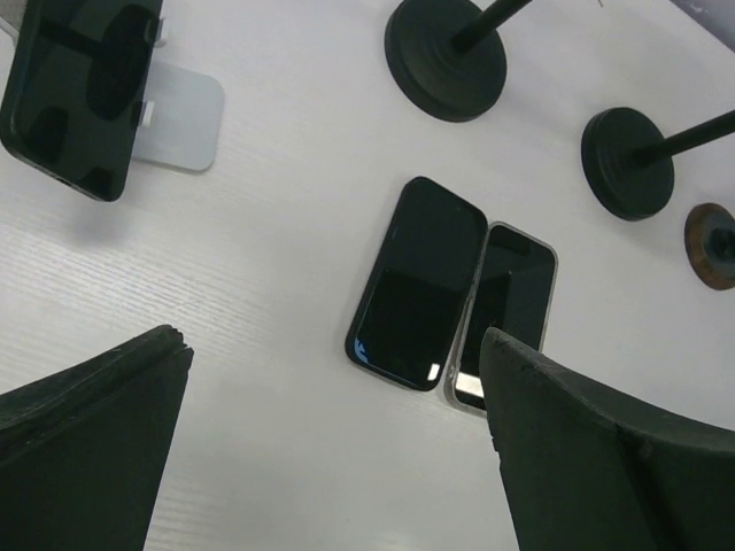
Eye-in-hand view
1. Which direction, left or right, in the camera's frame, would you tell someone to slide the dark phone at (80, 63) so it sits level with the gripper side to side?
Right.
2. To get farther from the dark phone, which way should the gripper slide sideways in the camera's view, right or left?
Right.
